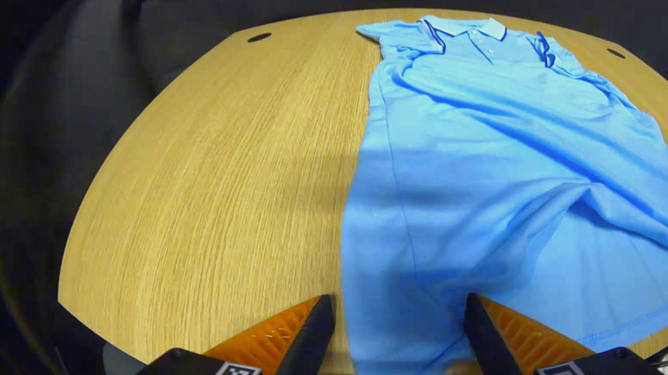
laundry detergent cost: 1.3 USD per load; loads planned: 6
Distance of the point near 624,216 from camera < 6 cm? Answer yes or no.
=> No
Report the depth value at the light blue polo shirt near 503,169. (in cm) Leave out the unit.
=> 17.8
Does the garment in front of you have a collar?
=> Yes, it does.
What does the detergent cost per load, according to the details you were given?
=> The detergent costs 1.3 USD per load.
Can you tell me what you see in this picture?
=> A light blue polo shirt is spread out with some folds on a wooden table, with two gripper fingers in front of it.
Say the depth of the wooden table near 218,169. (in cm) Leave out the unit.
=> 25.4
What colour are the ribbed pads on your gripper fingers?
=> Orange
Find the distance between the surface at 563,304 and the light blue polo shirt near 503,169. (in cm) Leave out the unit.
=> 12.1
